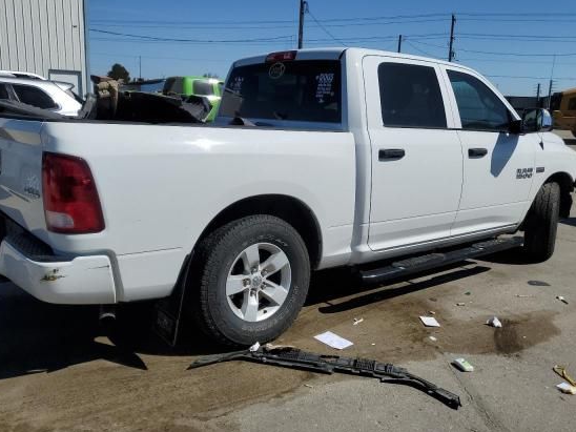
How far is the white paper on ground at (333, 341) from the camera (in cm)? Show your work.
Endpoints: (313, 337), (352, 345)
Actual span ≈ 27.4 cm
Apparent span = √((352 − 313)² + (345 − 337)²) = 40 px
Focal length ≈ 570 px
Distance from the camera = focal length × actual span / apparent span = 570 × 27.4 / 40 = 390.4 cm
